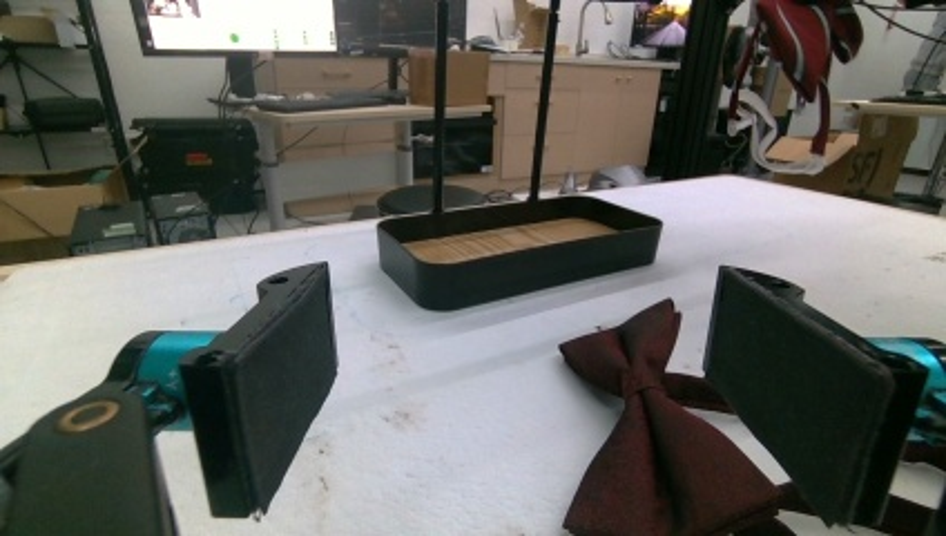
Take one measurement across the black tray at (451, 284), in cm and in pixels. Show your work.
Actual span ≈ 20.2 cm
Opposite edges: (383, 268), (660, 234)
Span in the image = √((660 − 383)² + (268 − 234)²) = 279 px
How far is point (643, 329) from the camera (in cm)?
21.7
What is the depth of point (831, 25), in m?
0.288
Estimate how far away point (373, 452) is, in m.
0.184
